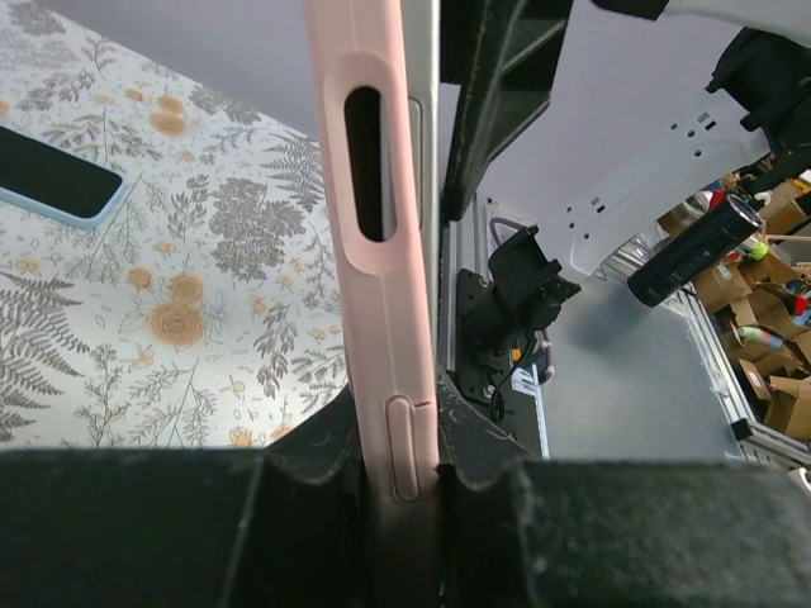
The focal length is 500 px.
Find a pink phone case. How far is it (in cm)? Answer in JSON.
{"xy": [356, 34], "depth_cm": 5.7}
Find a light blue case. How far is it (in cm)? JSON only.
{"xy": [9, 196], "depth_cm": 41.4}
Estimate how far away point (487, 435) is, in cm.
8.9
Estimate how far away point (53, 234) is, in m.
0.42
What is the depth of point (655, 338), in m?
0.81
